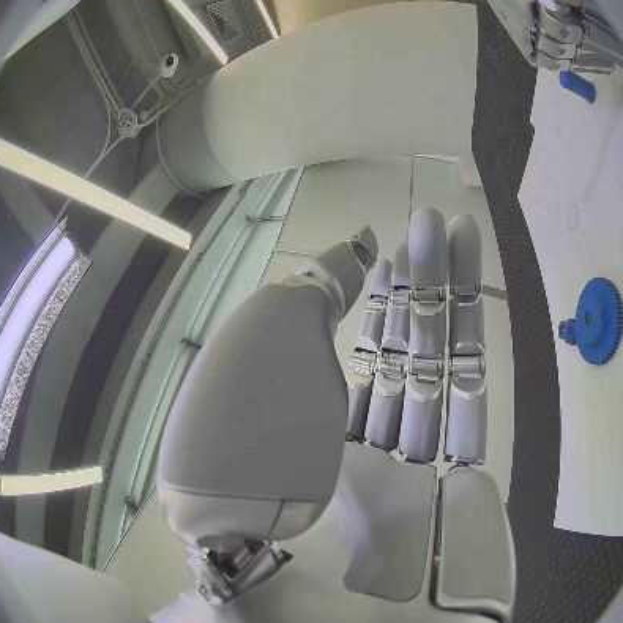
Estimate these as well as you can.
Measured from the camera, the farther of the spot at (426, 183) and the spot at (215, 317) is the spot at (215, 317).
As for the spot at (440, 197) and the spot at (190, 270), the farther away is the spot at (190, 270).
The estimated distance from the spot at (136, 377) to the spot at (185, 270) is 77 centimetres.
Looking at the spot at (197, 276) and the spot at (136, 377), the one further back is the spot at (197, 276).
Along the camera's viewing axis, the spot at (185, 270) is 155 centimetres out.
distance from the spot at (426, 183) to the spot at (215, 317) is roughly 184 centimetres
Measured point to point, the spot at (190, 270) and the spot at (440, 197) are 198 centimetres apart.
